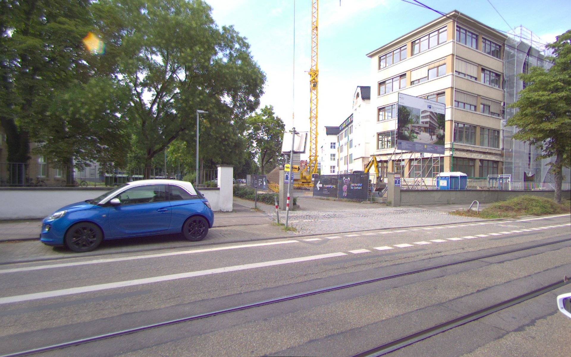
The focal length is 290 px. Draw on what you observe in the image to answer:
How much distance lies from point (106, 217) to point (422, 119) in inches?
765

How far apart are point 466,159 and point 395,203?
2654 centimetres

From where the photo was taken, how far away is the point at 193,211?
7.26 metres

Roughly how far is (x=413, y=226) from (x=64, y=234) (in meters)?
9.85

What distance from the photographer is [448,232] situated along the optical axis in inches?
345

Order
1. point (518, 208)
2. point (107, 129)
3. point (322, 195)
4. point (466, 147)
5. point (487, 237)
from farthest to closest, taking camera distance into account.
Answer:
point (466, 147) → point (322, 195) → point (107, 129) → point (518, 208) → point (487, 237)

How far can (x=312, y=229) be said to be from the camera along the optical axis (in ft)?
29.9

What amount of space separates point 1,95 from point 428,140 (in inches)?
970

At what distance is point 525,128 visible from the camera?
64.6 ft

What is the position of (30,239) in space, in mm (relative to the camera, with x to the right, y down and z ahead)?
(-6159, 1344, 7007)

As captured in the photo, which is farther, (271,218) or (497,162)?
(497,162)

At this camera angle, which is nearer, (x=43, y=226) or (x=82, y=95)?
(x=43, y=226)

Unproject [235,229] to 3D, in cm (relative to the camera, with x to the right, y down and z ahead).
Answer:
(-155, 139, 866)

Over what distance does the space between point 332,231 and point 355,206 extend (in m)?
6.92

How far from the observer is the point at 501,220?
12095 millimetres

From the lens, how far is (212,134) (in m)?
17.4

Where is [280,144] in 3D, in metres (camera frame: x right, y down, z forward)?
(-0.24, -1.15, 9.75)

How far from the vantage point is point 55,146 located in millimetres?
15771

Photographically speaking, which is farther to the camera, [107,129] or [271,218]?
[107,129]

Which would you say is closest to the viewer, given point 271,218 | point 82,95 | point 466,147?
point 271,218

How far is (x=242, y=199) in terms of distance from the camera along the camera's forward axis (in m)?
17.3

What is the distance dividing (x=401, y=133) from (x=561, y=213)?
9037 mm

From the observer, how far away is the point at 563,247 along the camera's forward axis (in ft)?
22.4
